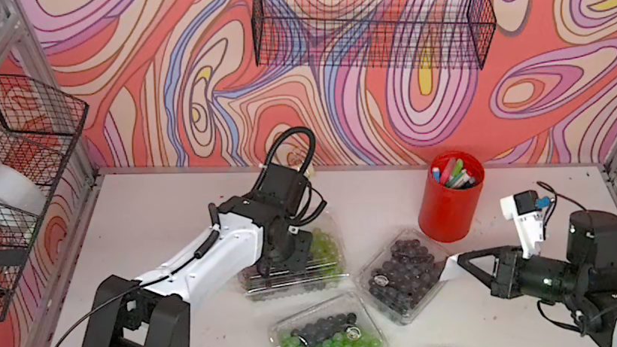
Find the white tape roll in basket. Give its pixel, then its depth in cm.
(7, 186), 75.4 cm
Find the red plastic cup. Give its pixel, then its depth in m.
(452, 188), 1.047 m
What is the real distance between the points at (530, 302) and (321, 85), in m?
0.601
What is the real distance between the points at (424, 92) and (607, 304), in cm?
62.7
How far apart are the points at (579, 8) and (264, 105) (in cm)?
61.9
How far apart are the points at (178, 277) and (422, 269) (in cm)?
53.7
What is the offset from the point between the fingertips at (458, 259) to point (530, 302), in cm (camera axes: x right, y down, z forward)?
8.3, 5.6, -6.7
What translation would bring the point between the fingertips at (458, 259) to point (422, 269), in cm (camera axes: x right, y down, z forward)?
-2.6, 2.9, 16.3
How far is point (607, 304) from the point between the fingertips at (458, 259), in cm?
24.0
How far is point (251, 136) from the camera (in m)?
1.205
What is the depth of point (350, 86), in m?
1.110
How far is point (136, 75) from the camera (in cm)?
108.1
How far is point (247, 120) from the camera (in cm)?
116.9
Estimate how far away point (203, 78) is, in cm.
109.5
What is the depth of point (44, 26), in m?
0.996
